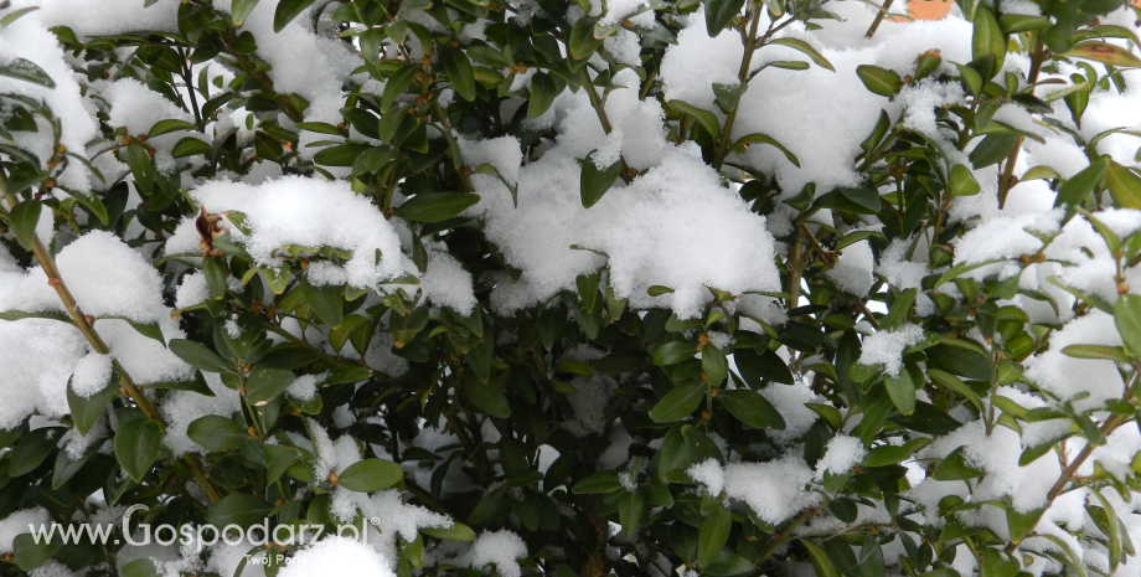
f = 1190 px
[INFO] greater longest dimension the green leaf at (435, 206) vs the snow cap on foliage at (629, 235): snow cap on foliage
